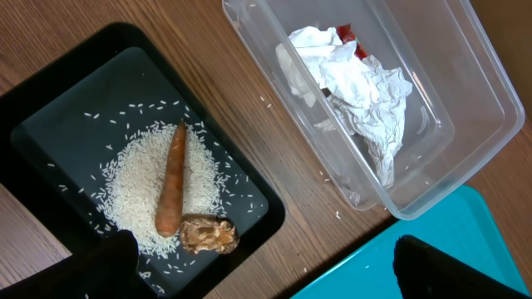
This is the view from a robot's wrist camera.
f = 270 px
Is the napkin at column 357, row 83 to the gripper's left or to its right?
Pretty sure it's right.

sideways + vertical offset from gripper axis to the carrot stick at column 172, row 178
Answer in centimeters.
You'd move 10.0 cm left and 8.0 cm down.

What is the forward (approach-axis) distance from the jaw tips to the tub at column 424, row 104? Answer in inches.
Roughly 11.4 in ahead of the tips.

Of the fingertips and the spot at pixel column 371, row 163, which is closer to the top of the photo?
The spot at pixel column 371, row 163 is nearer the top of the photo than the fingertips.

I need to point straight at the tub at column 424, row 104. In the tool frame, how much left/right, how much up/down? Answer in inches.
It's 8.5 in right and 1.3 in down in the gripper's frame.

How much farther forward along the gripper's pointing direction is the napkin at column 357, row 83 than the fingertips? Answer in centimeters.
It's 23.1 cm.

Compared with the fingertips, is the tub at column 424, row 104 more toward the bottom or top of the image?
The tub at column 424, row 104 is closer to the top edge than the fingertips.

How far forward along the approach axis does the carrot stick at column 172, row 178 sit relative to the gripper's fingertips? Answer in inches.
About 6.8 in, forward only.

